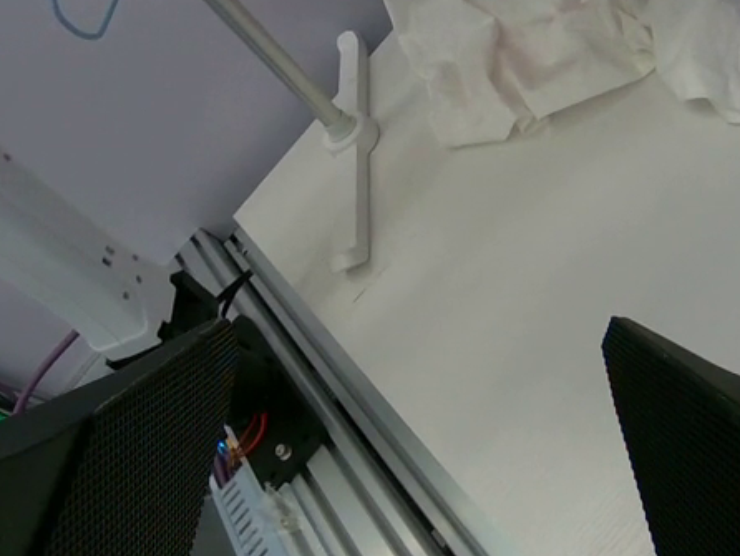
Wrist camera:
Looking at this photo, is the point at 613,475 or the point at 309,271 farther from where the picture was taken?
The point at 309,271

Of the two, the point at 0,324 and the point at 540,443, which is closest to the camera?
The point at 540,443

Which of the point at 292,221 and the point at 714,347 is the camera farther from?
The point at 292,221

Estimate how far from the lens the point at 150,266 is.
48.9cm

